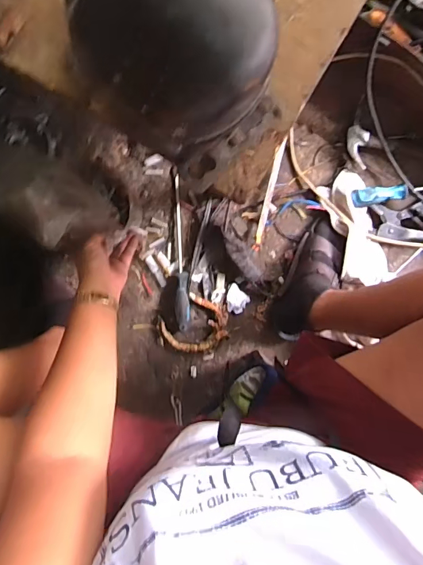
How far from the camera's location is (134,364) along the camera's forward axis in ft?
2.706

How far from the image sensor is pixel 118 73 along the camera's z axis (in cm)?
30.3

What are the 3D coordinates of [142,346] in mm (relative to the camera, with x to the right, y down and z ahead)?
(-136, 125, 821)

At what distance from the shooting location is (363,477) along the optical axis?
0.984 feet

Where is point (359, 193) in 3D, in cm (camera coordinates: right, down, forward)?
(27.4, -16.5, 77.1)

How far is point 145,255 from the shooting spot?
2.598 ft

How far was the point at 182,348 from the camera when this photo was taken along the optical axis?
80.8cm

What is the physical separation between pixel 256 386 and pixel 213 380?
7.79 inches

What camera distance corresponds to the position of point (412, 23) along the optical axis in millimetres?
701

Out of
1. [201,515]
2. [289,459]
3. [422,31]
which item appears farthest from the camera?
[422,31]

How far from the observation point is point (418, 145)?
0.799 meters

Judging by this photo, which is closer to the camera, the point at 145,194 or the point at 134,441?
the point at 134,441

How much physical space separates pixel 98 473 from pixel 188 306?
43.5cm

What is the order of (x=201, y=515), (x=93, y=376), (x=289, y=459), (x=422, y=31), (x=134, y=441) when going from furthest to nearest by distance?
(x=422, y=31) → (x=134, y=441) → (x=93, y=376) → (x=289, y=459) → (x=201, y=515)

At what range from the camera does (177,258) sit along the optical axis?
79.9 centimetres

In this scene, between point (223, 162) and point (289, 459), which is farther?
point (223, 162)

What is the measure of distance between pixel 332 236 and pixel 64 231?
470mm

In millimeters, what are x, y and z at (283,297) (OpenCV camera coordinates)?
(136, 29, 785)

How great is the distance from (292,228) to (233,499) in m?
0.595

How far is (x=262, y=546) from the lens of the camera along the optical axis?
26.4 cm

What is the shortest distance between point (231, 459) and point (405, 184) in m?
0.623

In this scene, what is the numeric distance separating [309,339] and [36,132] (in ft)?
1.896

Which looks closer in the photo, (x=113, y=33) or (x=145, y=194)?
(x=113, y=33)
